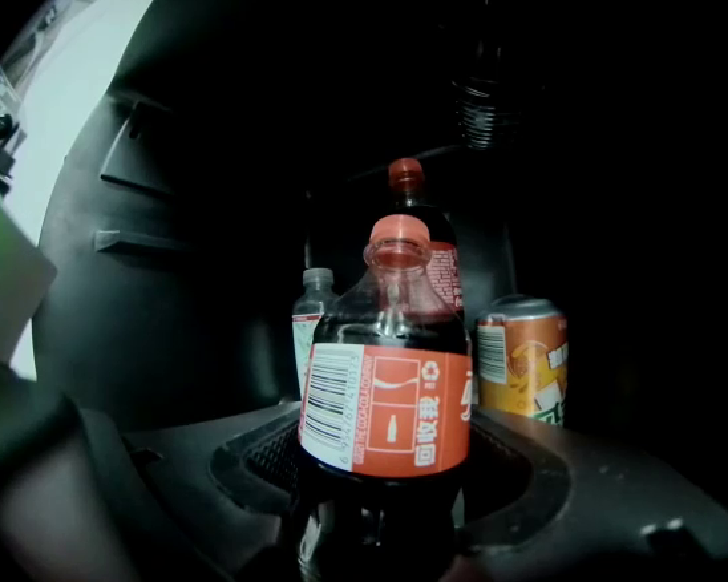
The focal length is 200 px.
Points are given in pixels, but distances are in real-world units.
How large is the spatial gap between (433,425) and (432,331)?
31 mm

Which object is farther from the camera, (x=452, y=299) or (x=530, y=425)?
(x=452, y=299)

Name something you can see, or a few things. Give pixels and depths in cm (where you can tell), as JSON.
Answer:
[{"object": "orange can", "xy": [526, 356], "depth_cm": 9.2}, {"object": "cola bottle", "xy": [385, 416], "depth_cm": 5.4}, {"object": "taller red-capped bottle", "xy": [411, 181], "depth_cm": 15.4}, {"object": "small clear bottle", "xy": [311, 308]}]

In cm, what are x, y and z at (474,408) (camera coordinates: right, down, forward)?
(5.0, 5.4, 7.5)

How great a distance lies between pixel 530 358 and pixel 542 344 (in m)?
0.011

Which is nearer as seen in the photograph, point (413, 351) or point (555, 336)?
point (413, 351)

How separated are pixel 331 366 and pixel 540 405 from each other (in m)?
0.124

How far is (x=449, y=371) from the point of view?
0.061 m

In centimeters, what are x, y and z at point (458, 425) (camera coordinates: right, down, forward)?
(3.2, 4.8, 5.7)

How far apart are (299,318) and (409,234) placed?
0.193m

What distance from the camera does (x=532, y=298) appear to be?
0.339 ft

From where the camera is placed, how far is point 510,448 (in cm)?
4.2

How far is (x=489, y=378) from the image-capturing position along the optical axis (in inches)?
4.27

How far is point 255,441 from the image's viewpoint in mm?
53

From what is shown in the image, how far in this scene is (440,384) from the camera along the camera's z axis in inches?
2.31

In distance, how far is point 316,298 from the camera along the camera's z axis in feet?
0.832

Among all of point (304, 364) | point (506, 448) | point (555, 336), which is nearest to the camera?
point (506, 448)

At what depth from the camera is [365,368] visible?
0.060 meters
